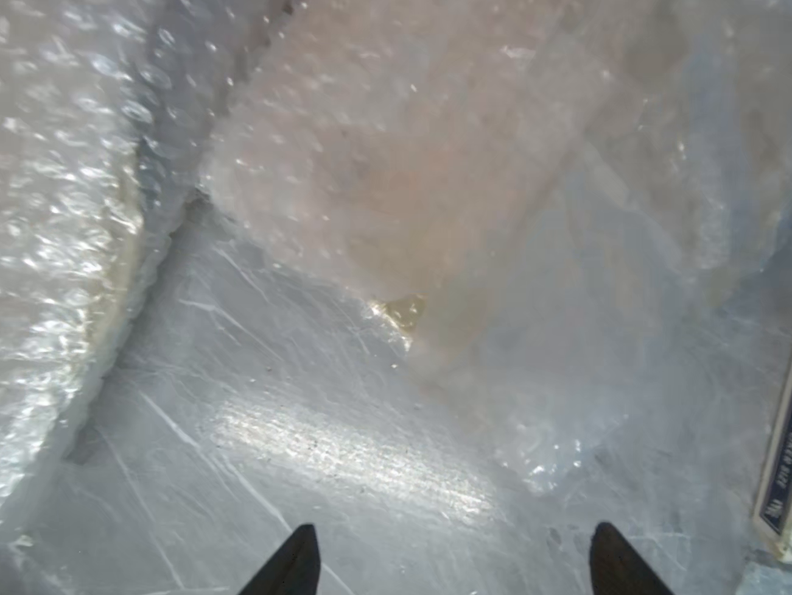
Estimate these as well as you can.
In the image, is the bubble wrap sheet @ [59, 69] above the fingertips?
Yes.
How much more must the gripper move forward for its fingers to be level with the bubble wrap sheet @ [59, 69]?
Around 0.064 m forward.
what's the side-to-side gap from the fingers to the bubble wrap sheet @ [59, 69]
0.109 m left, roughly.
